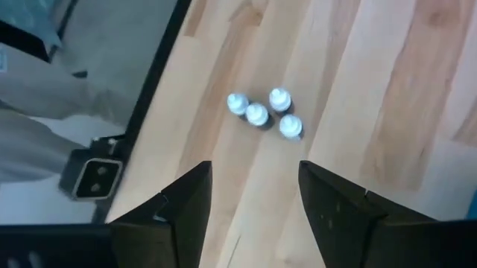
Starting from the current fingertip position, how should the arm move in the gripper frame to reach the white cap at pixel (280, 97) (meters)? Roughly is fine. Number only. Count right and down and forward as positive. 0.02, -0.01, 0.09
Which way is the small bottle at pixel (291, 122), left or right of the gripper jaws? right
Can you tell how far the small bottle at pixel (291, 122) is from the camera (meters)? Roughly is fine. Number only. 0.19
